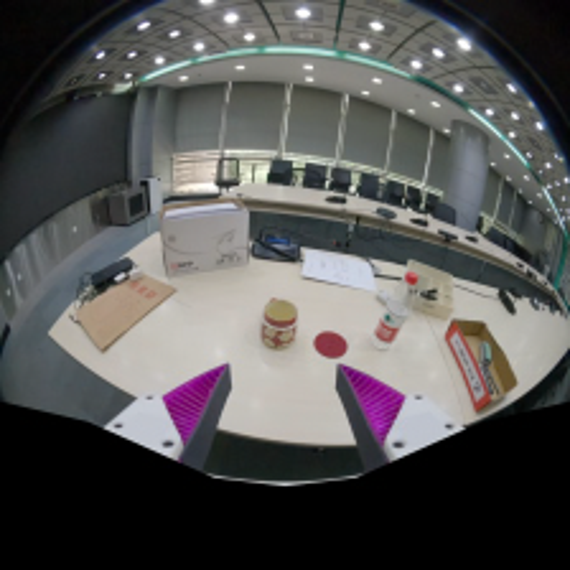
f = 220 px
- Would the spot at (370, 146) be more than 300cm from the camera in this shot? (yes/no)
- yes
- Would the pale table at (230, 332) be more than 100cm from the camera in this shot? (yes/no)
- no
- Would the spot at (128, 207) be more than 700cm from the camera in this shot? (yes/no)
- no
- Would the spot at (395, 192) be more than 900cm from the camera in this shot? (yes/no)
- no
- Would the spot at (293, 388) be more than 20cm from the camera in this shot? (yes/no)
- yes
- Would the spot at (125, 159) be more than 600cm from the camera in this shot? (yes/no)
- no
